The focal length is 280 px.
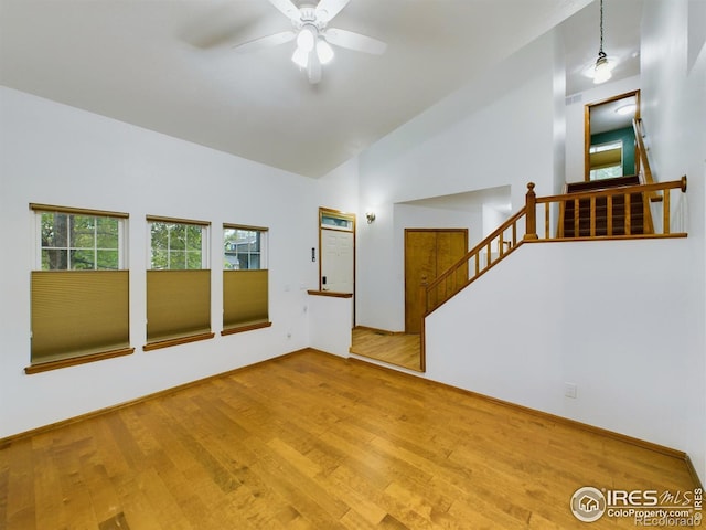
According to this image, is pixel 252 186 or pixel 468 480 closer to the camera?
pixel 468 480

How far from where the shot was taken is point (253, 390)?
334 centimetres

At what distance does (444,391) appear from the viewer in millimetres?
3330

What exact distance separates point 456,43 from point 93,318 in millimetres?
4244

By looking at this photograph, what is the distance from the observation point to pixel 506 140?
407 cm

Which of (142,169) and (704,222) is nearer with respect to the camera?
(704,222)

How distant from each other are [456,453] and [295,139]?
378 cm

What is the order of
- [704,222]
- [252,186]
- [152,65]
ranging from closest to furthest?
[704,222] < [152,65] < [252,186]

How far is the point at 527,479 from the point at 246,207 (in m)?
4.06

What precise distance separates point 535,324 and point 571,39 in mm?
5221

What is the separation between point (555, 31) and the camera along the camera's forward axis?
404cm

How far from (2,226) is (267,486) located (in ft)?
9.59

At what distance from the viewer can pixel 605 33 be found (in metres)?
4.78

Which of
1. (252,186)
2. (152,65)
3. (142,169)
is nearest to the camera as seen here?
(152,65)

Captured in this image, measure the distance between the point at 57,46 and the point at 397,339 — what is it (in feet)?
16.9

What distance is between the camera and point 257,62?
250 cm

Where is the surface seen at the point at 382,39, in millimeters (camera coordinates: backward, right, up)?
(-2408, 247, 1909)

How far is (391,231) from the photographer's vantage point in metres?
5.44

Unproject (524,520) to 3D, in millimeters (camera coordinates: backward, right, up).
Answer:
(-1651, 996, -1482)

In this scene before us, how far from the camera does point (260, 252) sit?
425 cm

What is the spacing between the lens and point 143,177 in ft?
10.0

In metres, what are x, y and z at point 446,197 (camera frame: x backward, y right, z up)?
(-4.76, 1.56, 1.13)

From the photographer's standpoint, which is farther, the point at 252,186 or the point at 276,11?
the point at 252,186
